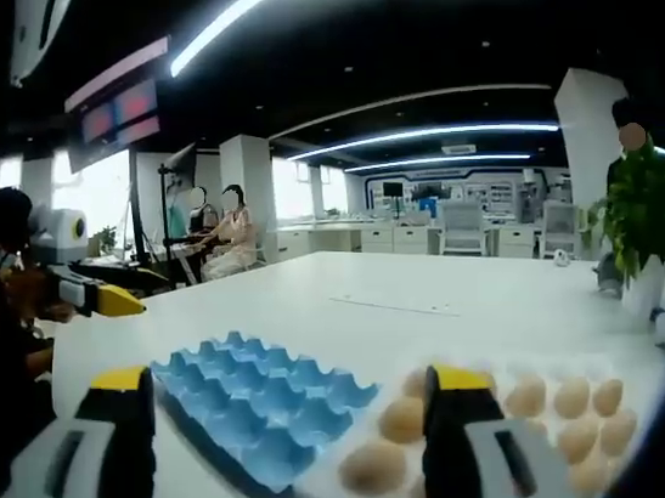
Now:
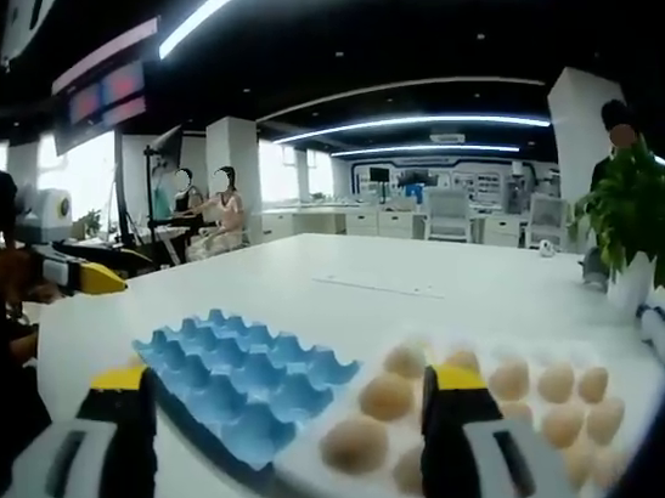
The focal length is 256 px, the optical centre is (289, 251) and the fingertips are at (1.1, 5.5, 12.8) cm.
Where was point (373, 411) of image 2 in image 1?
[392, 435]
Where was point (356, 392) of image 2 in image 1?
[375, 416]
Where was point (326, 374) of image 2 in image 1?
[345, 397]
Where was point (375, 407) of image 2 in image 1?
[393, 431]
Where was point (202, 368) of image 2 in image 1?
[222, 392]
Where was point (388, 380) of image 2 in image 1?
[407, 405]
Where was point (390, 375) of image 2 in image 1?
[409, 400]
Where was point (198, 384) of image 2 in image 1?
[218, 407]
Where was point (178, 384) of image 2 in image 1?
[196, 407]
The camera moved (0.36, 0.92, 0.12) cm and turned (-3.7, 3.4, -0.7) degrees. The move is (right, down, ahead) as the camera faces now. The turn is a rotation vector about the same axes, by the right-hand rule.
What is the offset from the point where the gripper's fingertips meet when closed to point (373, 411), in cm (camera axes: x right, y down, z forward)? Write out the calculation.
In image 1: (392, 435)
Lens distortion: too large to triangulate
Depth by eye ≈ 15.1 cm
Right of the camera ≈ 6.1 cm
Down from the camera ≈ 11.6 cm
From the fingertips = (right, down, depth) − fingertips = (6.1, 11.6, 15.1) − (1.1, 5.5, 12.8) = (5.0, 6.1, 2.3) cm
Would the fingertips close on that exact spot? no
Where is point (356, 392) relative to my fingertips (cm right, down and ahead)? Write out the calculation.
In image 1: (375, 416)
Lens distortion: too large to triangulate
Depth by eye ≈ 17.7 cm
Right of the camera ≈ 5.4 cm
Down from the camera ≈ 11.3 cm
From the fingertips = (right, down, depth) − fingertips = (5.4, 11.3, 17.7) − (1.1, 5.5, 12.8) = (4.3, 5.8, 4.9) cm
Would the fingertips close on that exact spot? no
